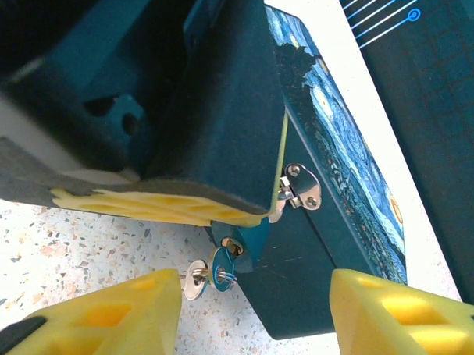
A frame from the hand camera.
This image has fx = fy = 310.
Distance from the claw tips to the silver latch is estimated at 56 mm.
